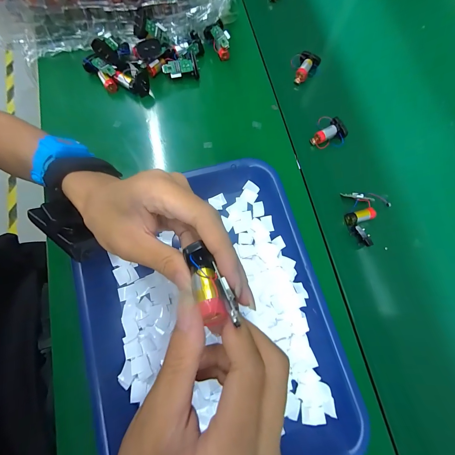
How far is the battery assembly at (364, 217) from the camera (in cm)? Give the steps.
Edge pixels: (366, 193), (366, 246)
Actual size ≈ 7.2 cm
Size in pixels = 246 − 193 = 53 px
Focal length ≈ 240 px
Depth = focal length × actual size ÷ size in pixels = 240 × 7.2 ÷ 53 = 32.6 cm
